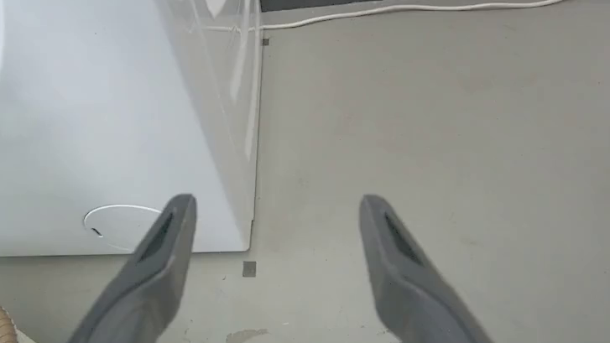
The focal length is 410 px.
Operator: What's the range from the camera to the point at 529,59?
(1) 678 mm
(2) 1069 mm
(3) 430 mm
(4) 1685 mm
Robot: (1) 678 mm
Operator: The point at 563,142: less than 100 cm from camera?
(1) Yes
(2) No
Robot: (1) Yes
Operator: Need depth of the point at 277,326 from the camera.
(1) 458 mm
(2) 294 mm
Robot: (1) 458 mm
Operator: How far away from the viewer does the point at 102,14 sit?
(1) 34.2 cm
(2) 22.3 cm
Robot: (2) 22.3 cm
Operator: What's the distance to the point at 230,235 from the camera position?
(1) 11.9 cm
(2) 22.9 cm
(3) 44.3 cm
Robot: (3) 44.3 cm
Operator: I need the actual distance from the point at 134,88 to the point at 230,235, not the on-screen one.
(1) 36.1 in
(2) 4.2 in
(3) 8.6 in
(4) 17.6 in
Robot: (3) 8.6 in
